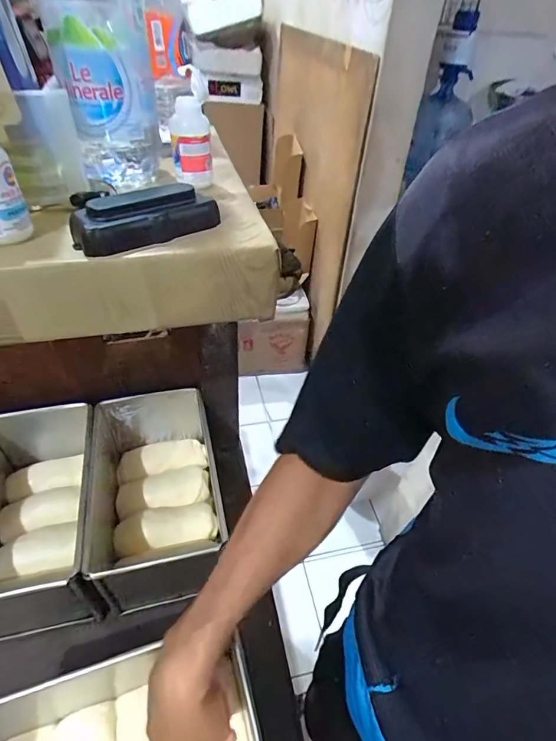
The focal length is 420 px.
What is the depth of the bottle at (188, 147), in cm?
39.7
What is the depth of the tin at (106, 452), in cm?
59.6
